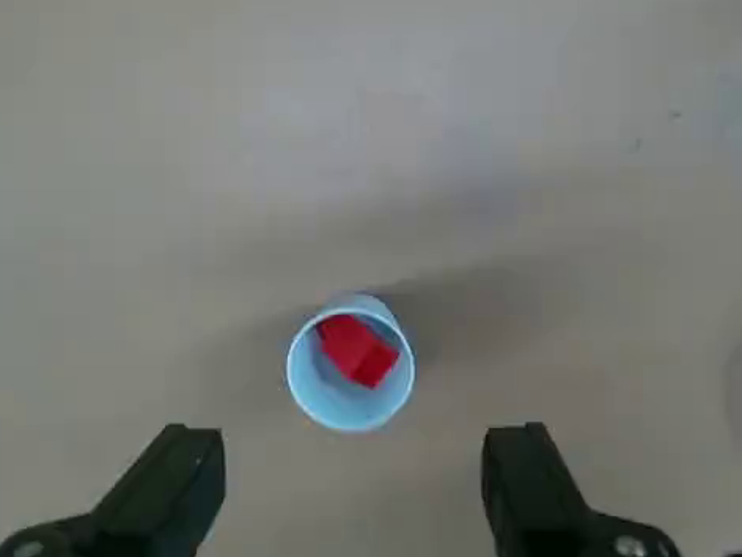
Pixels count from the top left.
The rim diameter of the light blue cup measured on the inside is 7.2 cm.
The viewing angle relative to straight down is 12°.
